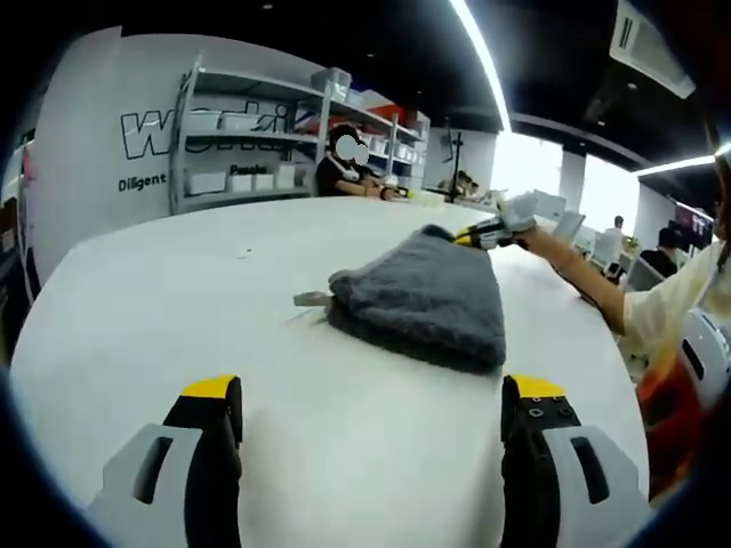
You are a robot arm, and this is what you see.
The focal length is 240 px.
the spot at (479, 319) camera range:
212 mm
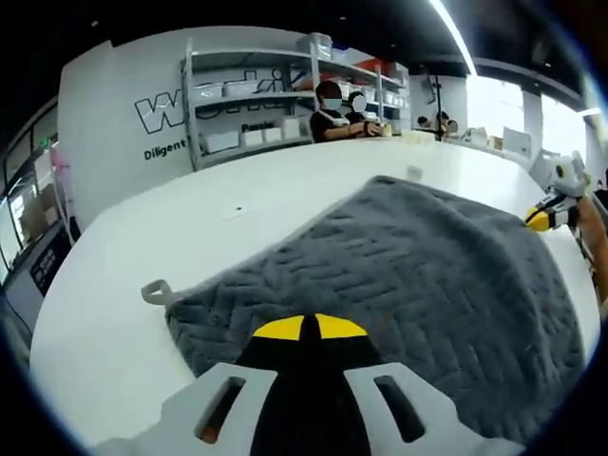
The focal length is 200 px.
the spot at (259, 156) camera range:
845 mm
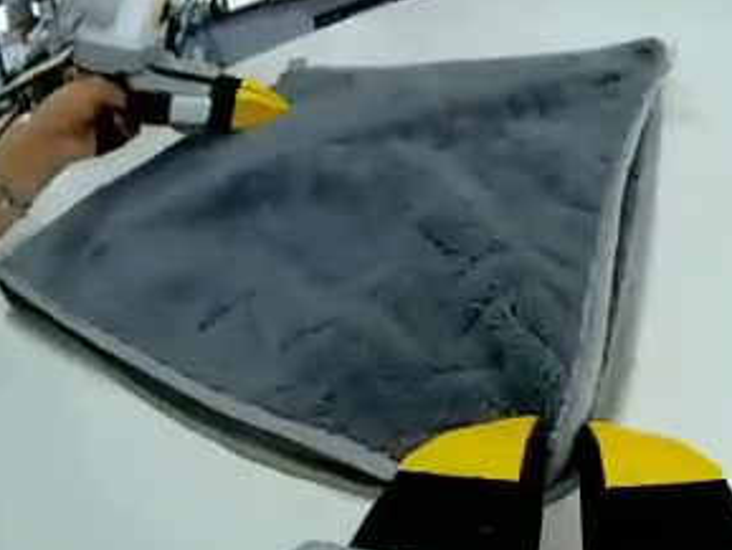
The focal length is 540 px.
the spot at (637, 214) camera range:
189 mm
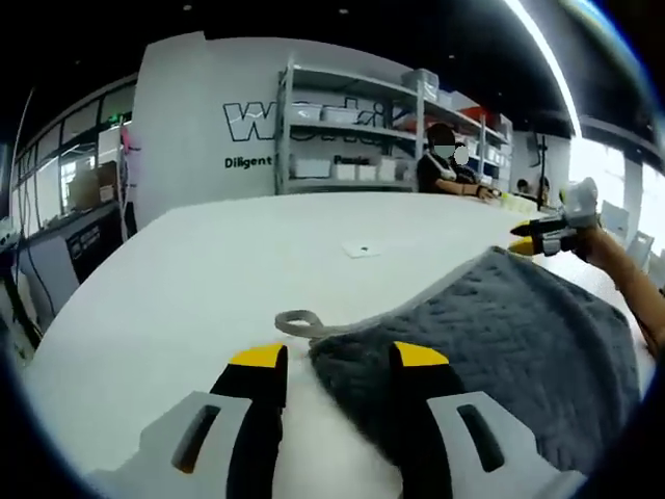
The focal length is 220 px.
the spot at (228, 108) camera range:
1785 mm
